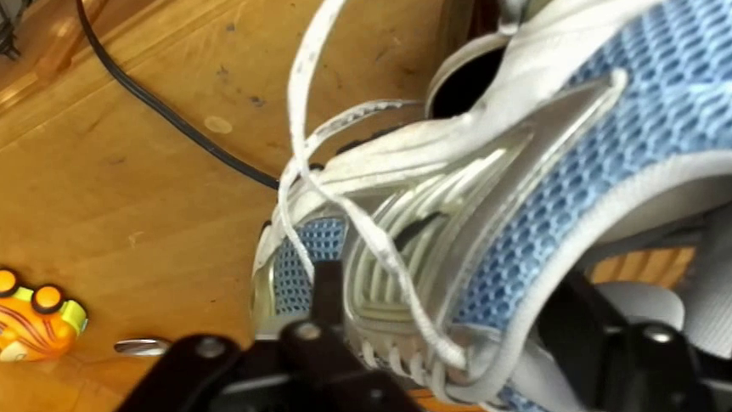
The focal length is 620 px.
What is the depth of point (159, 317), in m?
0.628
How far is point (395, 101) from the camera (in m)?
0.332
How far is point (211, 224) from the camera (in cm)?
47.4
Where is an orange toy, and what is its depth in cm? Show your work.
Pixel: (18, 318)
Opposite edges: (0, 360), (27, 287)
Apparent size = sqrt((27 - 0)**2 + (360 - 287)**2) = 78 px
Real size ~ 7.6 cm
Depth = focal length * real size / apparent size = 620 * 7.6 / 78 = 60.4 cm
